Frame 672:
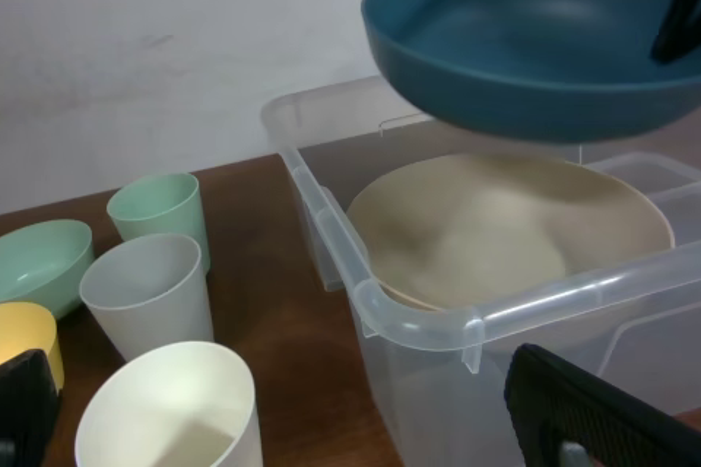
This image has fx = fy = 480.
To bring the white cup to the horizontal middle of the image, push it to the right.
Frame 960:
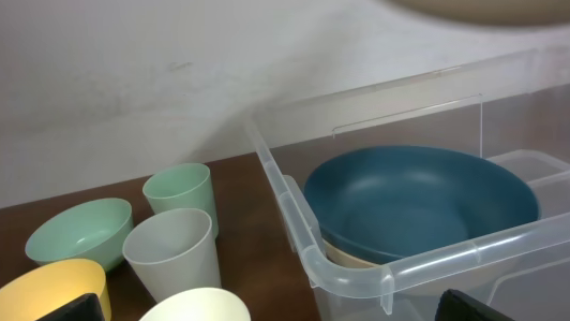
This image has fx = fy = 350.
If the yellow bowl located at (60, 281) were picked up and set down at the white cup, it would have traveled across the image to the right.
